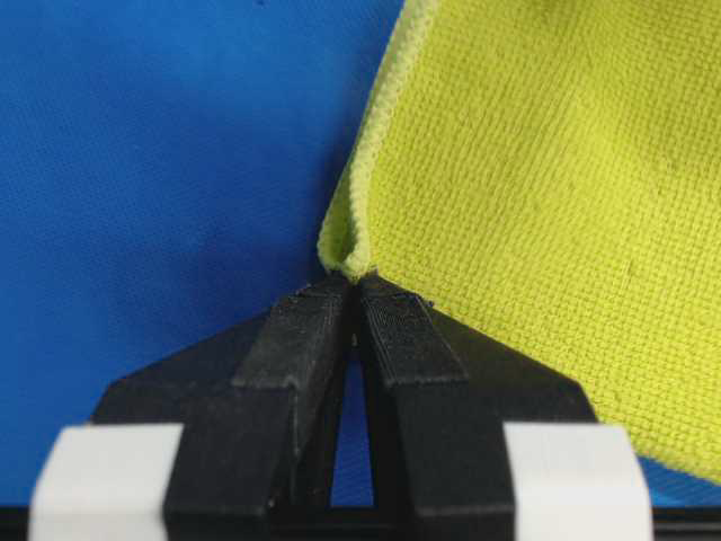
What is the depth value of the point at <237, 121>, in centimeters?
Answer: Depth: 14.9 cm.
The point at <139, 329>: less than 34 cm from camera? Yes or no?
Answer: Yes.
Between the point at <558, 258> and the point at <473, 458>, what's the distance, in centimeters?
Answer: My estimate is 9.8 cm.
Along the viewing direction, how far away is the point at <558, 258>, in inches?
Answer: 6.2 in from the camera.
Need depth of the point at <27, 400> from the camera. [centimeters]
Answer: Estimated at 13.6 cm.
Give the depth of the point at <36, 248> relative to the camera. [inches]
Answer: Roughly 5.7 in from the viewpoint.
